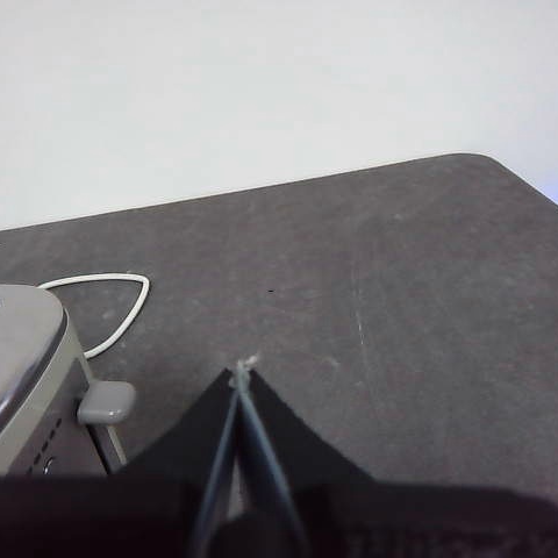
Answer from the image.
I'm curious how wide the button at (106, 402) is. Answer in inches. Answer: 1.2 inches
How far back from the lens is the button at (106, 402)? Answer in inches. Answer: 11.6 inches
